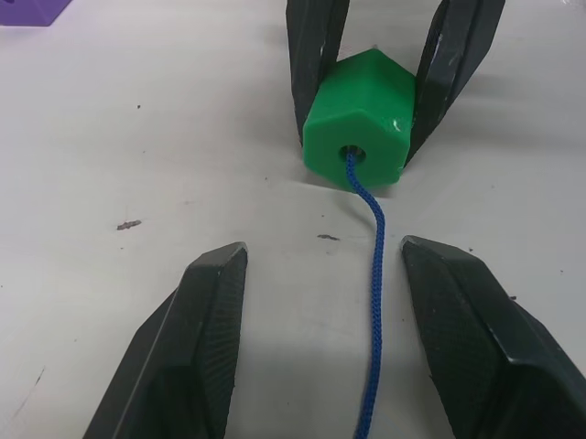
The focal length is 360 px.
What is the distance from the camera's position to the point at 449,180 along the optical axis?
4.45 inches

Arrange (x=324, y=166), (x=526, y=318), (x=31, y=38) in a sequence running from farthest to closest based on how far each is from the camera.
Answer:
1. (x=31, y=38)
2. (x=324, y=166)
3. (x=526, y=318)

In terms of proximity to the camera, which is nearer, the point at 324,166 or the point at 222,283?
the point at 222,283

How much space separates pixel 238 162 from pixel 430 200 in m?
0.063

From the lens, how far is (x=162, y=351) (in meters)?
0.060

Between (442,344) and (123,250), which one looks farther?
(123,250)

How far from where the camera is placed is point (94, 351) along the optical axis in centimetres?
8.9

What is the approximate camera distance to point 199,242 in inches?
4.16

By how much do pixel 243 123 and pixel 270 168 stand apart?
0.080 feet

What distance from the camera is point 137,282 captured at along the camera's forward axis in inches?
3.91

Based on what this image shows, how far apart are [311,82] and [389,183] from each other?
0.120 ft

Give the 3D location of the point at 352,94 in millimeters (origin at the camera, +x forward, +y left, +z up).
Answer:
(92, -15, 32)

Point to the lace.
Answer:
[376, 302]

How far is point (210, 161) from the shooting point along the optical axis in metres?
0.123

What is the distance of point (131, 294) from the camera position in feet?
0.319

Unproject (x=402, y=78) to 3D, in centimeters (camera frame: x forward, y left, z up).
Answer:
(10.0, -3.0, 3.9)

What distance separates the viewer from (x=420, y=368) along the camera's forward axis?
8.4cm

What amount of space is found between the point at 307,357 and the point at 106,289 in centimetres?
5.8
